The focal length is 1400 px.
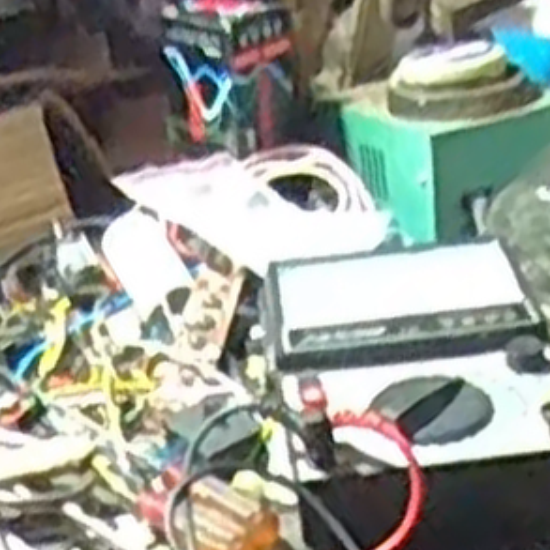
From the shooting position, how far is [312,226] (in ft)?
2.311

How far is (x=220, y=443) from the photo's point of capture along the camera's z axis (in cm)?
56.8

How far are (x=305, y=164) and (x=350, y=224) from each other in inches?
2.28

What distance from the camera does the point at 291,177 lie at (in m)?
0.749

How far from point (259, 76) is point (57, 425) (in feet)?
0.742

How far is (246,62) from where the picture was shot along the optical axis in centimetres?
72.5

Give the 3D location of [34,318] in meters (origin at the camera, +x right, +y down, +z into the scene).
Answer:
(-0.113, 0.020, 0.657)

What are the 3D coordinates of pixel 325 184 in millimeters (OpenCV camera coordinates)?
(27, -48, 747)

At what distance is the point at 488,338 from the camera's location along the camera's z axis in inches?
21.55

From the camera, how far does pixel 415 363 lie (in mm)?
544

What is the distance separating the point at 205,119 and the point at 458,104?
135mm

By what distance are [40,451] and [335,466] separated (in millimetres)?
130

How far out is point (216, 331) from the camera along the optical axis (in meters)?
0.650

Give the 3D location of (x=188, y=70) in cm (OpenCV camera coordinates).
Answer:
(-4.6, -10.8, 73.8)

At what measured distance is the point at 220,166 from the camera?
732mm

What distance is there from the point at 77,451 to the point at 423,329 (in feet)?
0.475

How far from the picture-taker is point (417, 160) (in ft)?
2.318
